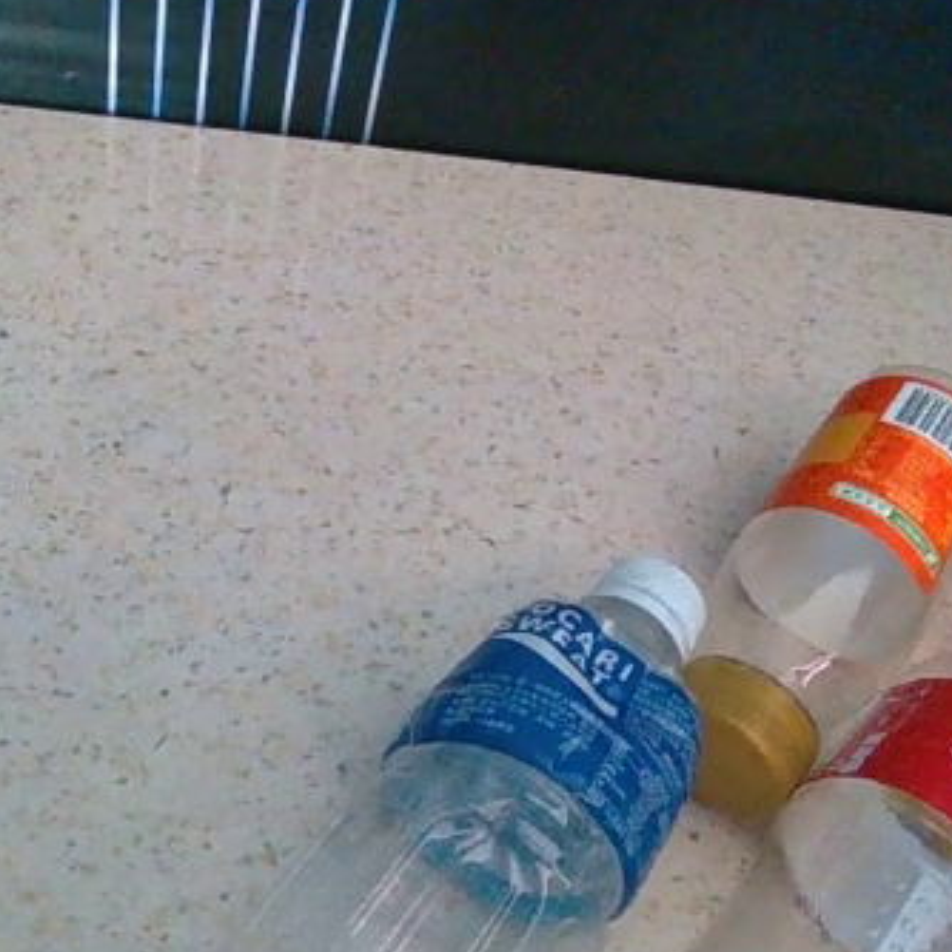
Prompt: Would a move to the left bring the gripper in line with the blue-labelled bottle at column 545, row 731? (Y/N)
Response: N

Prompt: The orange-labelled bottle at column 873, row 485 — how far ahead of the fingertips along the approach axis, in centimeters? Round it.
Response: 21

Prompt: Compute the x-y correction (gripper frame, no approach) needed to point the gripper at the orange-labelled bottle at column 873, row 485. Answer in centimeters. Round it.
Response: right: 12, down: 9

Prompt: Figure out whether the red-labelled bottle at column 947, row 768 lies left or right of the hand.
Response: right

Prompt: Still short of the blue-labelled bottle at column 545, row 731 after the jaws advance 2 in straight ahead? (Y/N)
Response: Y

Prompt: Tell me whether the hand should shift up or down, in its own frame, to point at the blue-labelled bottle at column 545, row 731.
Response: down

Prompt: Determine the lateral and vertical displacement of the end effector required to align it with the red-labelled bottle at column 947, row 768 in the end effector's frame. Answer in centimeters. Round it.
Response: right: 11, down: 11

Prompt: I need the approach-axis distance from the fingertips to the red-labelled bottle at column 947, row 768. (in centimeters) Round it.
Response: 12

